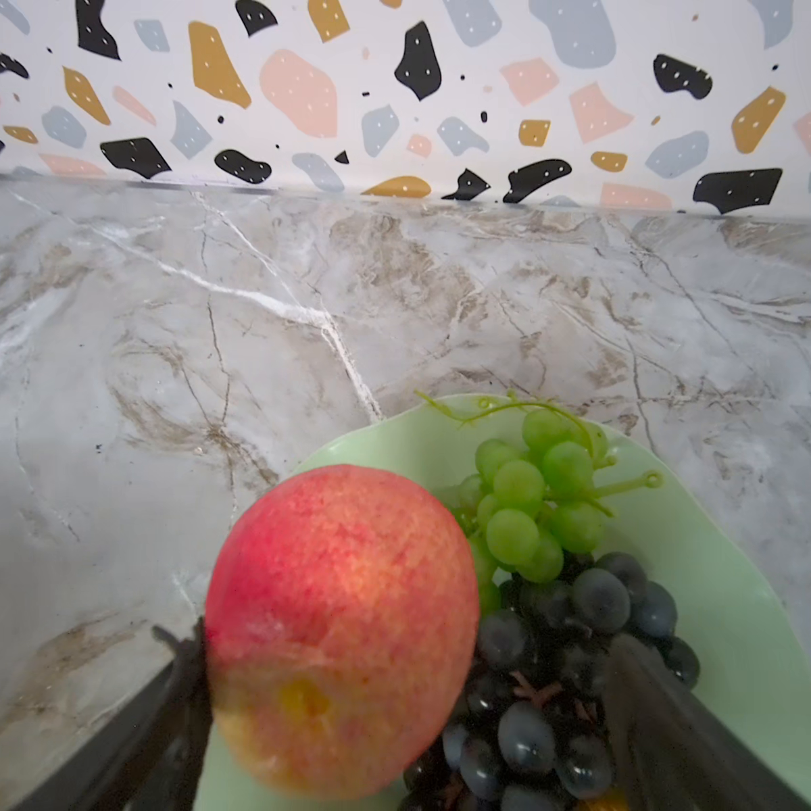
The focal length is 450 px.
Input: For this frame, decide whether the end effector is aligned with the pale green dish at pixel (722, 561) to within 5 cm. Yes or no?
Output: no
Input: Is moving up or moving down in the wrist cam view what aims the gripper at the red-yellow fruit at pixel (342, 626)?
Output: up
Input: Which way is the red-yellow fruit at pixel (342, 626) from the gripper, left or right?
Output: left
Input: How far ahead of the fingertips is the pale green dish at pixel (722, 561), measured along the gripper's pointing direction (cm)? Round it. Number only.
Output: 7
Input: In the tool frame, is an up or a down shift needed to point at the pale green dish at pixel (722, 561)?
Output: down
